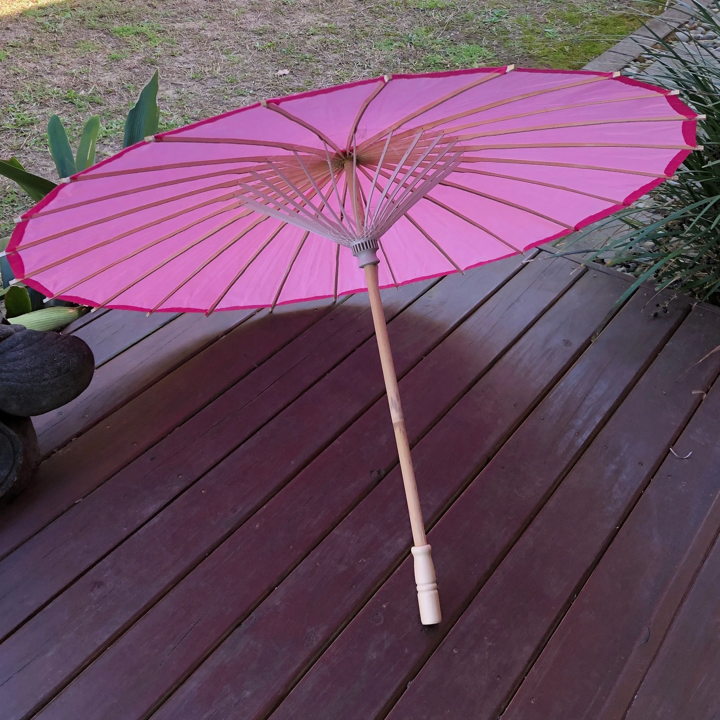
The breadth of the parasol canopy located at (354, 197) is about 770 millimetres.
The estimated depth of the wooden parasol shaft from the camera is 1140 millimetres.
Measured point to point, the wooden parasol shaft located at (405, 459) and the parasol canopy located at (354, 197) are 297 millimetres apart.
